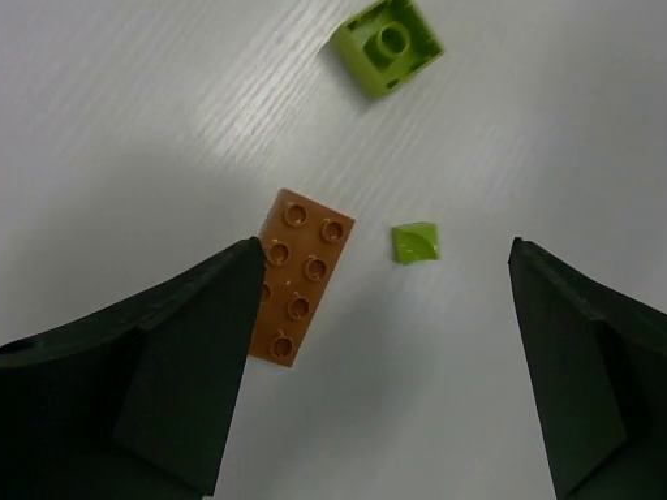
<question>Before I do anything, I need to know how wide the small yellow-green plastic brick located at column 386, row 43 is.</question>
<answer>To grasp the small yellow-green plastic brick located at column 386, row 43, the gripper must open about 37 mm.</answer>
